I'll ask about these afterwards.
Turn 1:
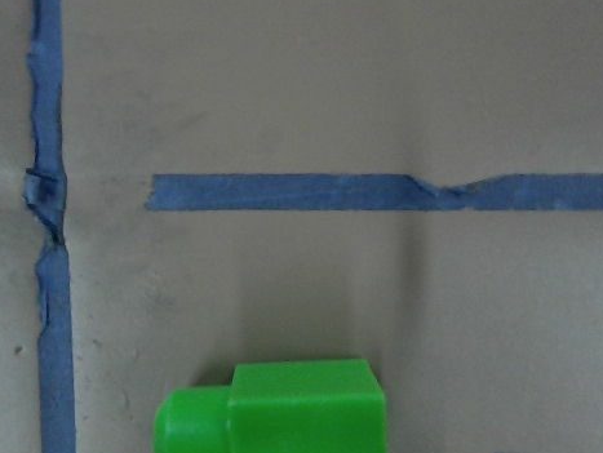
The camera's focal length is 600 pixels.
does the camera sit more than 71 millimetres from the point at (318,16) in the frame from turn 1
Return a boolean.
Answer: True
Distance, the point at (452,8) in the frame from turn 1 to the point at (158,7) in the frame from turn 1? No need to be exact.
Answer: Approximately 80 millimetres.
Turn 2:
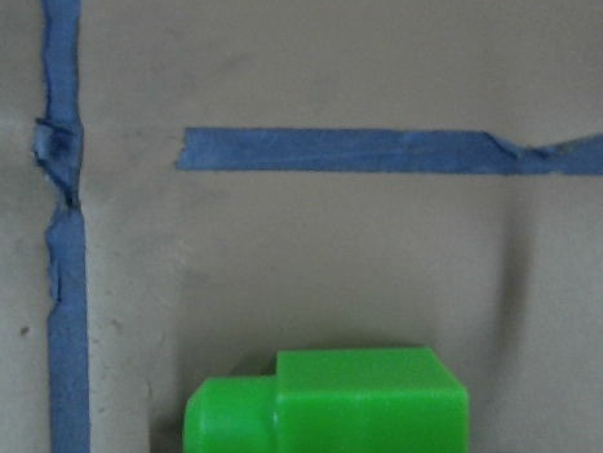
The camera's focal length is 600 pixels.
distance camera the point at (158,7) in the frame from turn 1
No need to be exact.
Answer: Approximately 165 millimetres.
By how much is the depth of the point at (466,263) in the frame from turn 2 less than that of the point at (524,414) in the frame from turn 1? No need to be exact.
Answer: 27 millimetres.
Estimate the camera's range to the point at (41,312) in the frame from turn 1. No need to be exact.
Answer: Approximately 168 millimetres.
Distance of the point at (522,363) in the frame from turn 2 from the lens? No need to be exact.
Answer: Approximately 152 millimetres.
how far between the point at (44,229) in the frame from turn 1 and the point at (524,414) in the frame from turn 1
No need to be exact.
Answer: Approximately 148 millimetres.
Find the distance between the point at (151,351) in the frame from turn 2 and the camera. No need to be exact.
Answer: Approximately 148 millimetres.
